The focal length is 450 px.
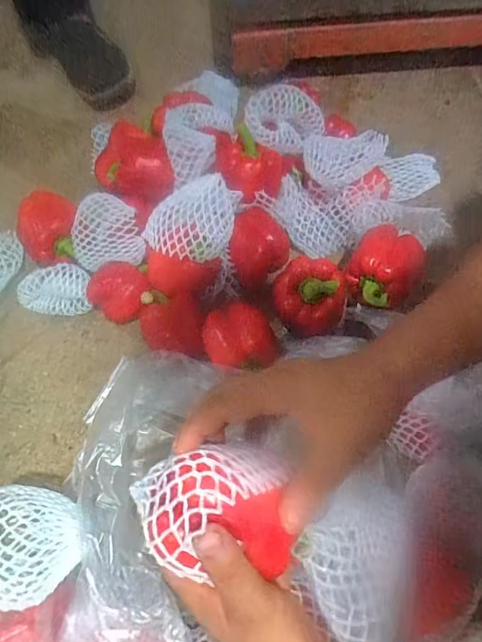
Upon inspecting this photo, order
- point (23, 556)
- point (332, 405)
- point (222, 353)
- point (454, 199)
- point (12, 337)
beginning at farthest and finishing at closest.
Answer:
1. point (454, 199)
2. point (12, 337)
3. point (222, 353)
4. point (23, 556)
5. point (332, 405)

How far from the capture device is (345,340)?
0.54 metres

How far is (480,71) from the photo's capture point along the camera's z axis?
77.7cm

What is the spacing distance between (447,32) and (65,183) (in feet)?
2.16

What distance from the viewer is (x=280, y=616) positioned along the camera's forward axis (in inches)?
10.34

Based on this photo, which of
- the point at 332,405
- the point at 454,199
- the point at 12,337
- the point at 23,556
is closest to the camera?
the point at 332,405

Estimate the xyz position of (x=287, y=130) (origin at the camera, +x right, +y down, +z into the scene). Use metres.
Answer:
(0.063, -0.260, 0.608)

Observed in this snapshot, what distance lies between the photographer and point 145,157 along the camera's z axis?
0.57 m

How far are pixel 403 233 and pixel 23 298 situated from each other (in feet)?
1.73

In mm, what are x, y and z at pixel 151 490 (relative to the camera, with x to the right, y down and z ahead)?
(-60, 114, 299)

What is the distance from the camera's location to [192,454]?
0.953ft

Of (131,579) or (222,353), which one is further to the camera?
(222,353)

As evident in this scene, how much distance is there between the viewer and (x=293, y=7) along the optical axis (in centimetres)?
62.2

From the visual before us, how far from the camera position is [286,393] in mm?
294

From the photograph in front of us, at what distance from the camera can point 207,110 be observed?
0.61 meters

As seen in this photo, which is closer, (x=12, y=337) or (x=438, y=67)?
(x=12, y=337)

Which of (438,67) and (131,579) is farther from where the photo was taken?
(438,67)

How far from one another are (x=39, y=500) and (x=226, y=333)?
0.26 m

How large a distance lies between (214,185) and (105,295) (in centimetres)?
19.9

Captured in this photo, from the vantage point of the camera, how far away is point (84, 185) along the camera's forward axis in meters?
0.71

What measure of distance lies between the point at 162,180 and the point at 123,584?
453 millimetres

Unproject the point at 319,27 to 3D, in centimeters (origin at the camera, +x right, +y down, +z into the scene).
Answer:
(12.0, -44.7, 68.0)

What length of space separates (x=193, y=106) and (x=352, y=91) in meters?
0.33
